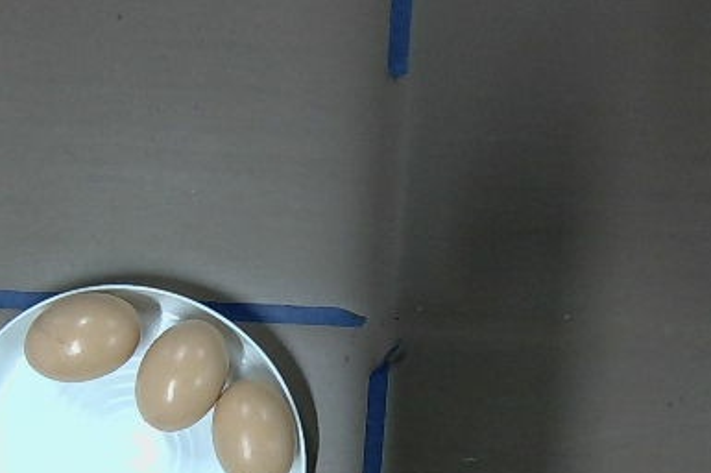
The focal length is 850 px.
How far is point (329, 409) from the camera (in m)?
0.448
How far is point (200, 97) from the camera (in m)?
0.416
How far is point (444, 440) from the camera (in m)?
0.449
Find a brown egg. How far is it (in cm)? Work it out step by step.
Pixel: (87, 333)
Opposite edges: (26, 337), (139, 337)
Size in the image = 139 - 26 = 113 px
Actual size ≈ 5.3 cm
Distance = focal length · actual size / size in the image = 850 · 5.3 / 113 = 39.9 cm
